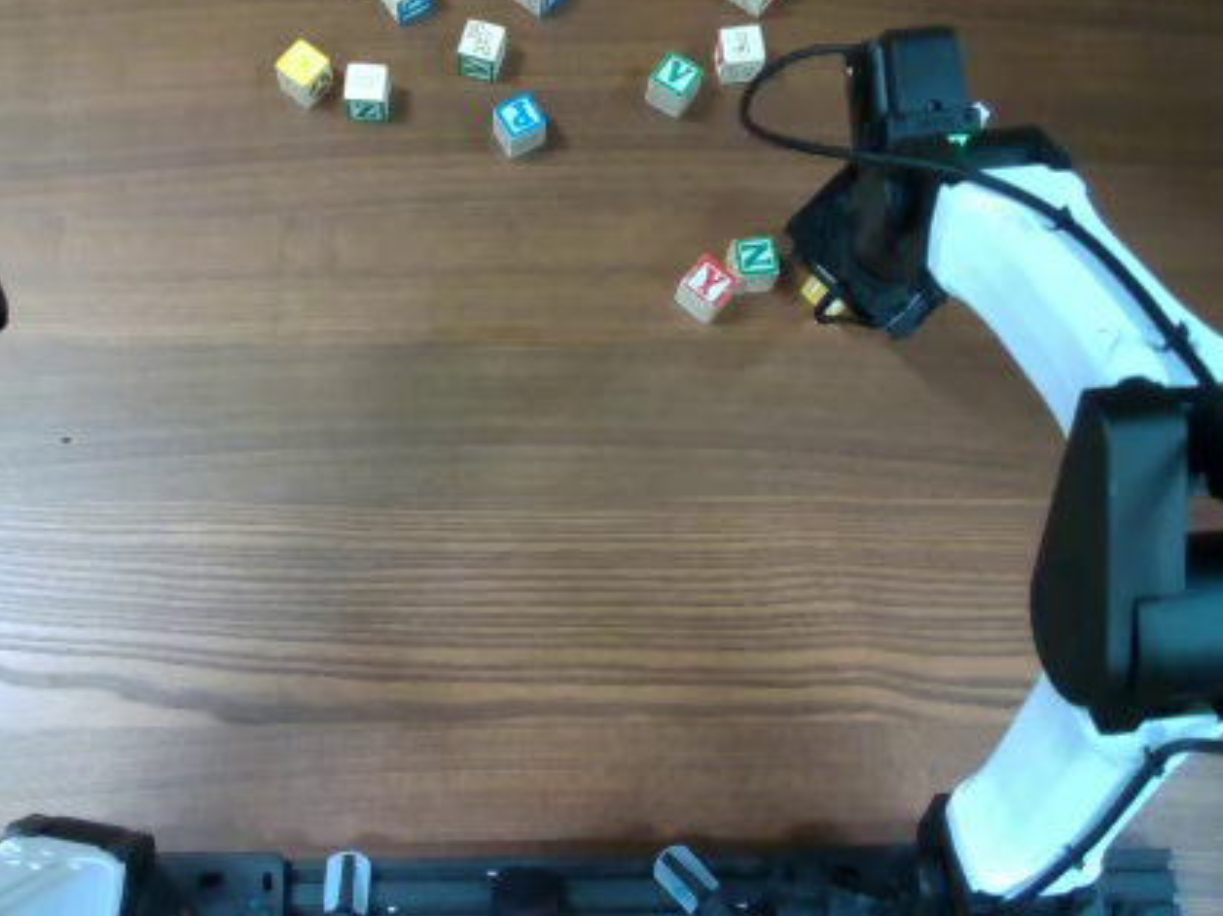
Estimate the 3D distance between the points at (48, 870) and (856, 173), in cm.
60.7
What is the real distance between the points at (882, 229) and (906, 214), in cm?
1.8
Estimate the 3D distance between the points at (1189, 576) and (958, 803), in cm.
24.0
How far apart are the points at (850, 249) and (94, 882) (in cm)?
54.1
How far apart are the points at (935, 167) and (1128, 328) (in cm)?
14.9
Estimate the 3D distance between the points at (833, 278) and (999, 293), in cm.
24.5
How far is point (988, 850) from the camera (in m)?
0.65
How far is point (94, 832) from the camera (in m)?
0.70
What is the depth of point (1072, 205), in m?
0.60
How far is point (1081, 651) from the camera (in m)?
0.49
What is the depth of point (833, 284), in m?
0.84
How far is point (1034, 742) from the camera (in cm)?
59.1
